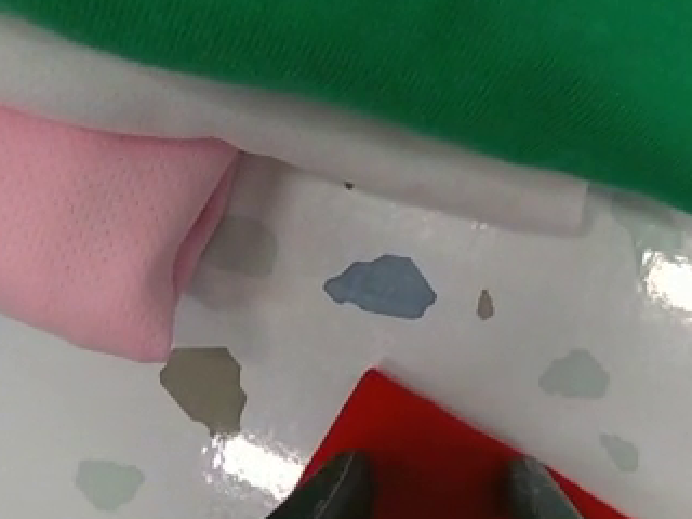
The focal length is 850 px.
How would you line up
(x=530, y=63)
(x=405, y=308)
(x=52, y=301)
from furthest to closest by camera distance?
(x=405, y=308) → (x=52, y=301) → (x=530, y=63)

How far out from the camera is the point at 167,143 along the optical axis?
0.437 feet

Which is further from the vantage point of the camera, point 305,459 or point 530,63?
point 305,459

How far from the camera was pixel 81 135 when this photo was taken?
131 millimetres

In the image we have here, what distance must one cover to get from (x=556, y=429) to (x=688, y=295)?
0.109 ft

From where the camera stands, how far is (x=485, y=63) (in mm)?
93

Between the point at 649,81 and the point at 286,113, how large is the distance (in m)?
0.050

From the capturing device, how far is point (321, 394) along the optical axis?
156mm

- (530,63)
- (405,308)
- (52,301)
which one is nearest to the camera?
(530,63)

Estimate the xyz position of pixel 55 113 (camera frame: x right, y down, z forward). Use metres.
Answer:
(-0.038, -0.019, 0.122)

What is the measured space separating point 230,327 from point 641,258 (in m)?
0.075

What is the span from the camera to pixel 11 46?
115 millimetres

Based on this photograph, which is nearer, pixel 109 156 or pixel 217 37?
pixel 217 37

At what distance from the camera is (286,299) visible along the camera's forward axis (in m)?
0.157

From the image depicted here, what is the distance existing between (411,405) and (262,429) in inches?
1.13

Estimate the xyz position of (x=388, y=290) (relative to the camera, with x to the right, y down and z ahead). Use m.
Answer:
(0.008, 0.006, 0.153)

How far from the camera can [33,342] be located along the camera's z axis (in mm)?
170

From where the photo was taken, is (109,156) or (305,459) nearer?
(109,156)

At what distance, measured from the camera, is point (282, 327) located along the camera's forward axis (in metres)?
0.158

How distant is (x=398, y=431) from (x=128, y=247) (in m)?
0.056

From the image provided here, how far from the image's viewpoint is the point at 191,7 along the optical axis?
3.59 inches

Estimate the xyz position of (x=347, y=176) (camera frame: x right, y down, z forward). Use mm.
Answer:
(1, -13, 132)

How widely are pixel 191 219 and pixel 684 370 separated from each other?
86 mm
